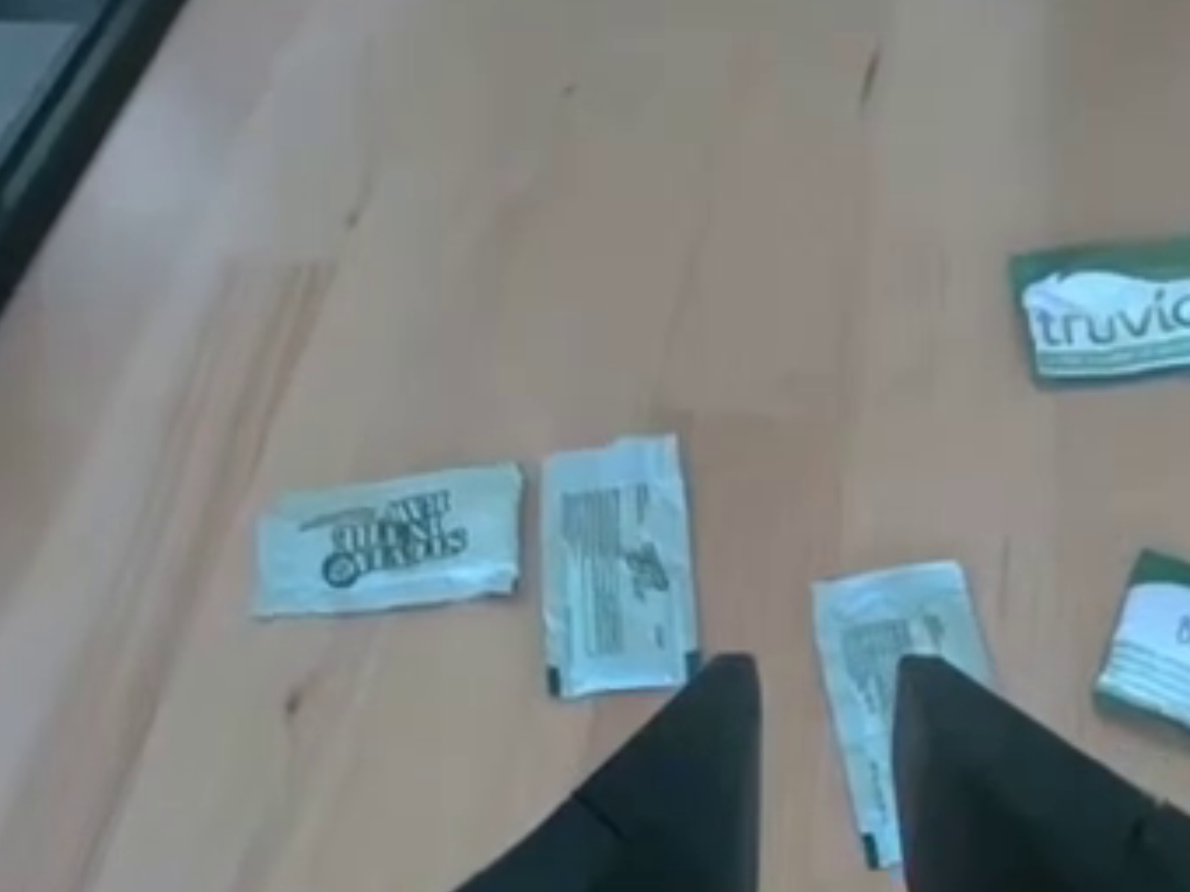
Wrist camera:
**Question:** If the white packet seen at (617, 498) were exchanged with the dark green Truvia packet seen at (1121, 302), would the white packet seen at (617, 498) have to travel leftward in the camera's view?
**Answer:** No

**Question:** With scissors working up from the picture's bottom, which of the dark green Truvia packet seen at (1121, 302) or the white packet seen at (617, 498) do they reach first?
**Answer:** The white packet

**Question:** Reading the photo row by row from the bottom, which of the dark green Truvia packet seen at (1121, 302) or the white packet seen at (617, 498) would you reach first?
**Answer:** The white packet

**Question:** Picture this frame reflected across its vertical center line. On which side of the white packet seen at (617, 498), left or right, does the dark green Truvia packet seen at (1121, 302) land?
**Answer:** Left

